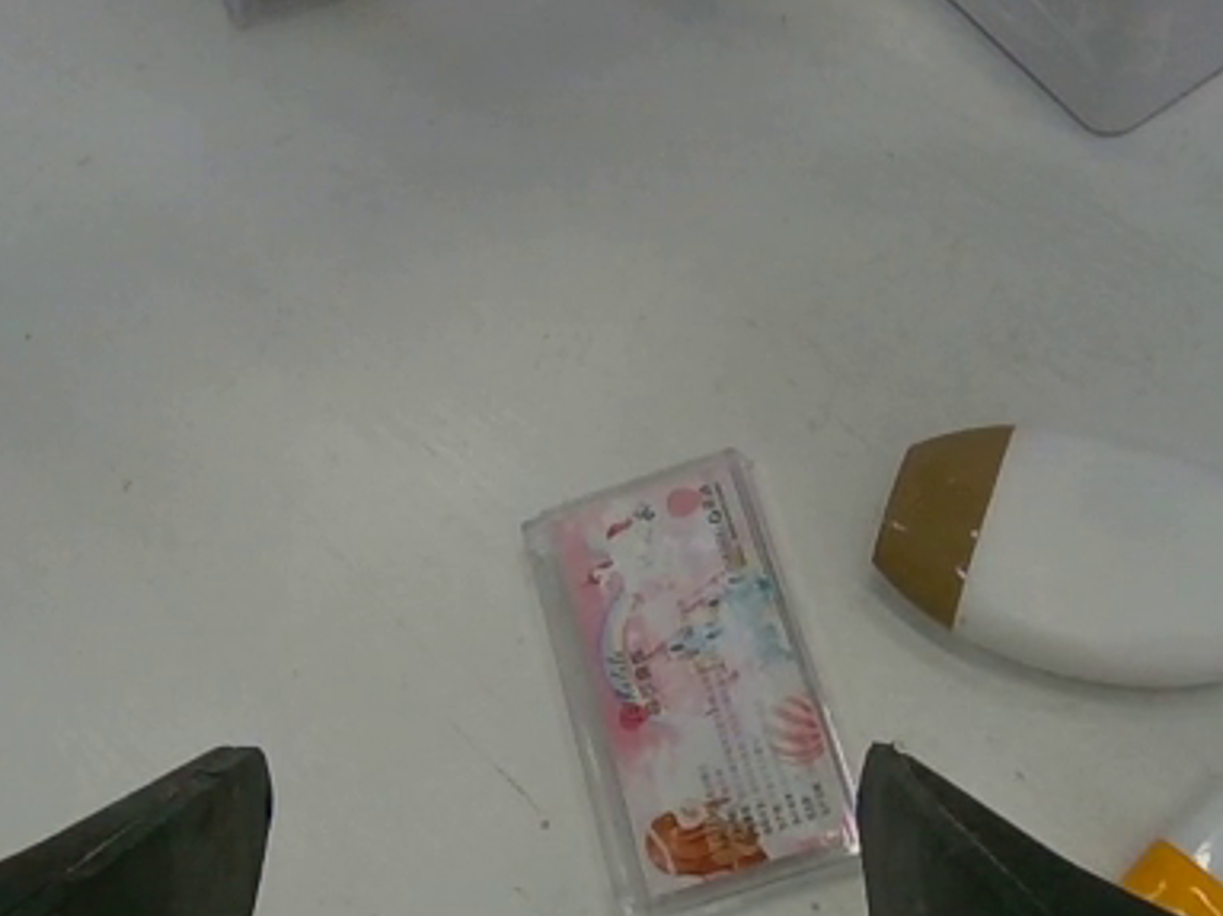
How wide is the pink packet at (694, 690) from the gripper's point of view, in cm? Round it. approx. 7 cm
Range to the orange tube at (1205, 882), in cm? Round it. approx. 26 cm
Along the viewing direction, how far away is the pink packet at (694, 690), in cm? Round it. approx. 32 cm
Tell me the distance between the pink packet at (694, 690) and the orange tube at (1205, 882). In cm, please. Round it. approx. 12 cm
